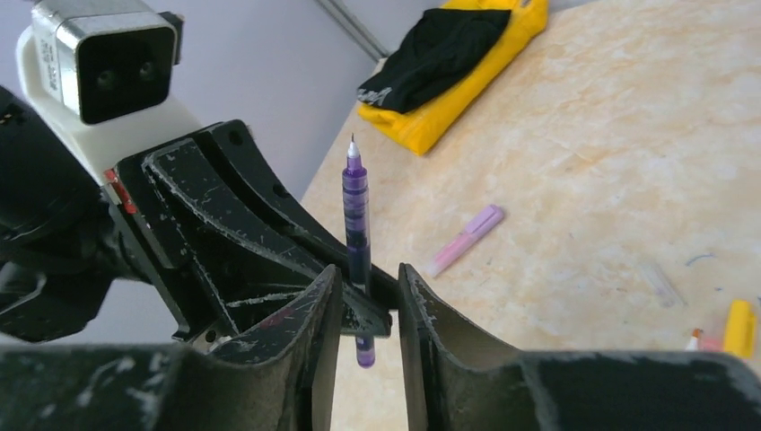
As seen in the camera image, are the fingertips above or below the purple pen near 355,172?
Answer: Below.
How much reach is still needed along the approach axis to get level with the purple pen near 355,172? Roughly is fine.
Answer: 2 cm.
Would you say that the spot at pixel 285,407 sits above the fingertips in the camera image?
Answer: No.
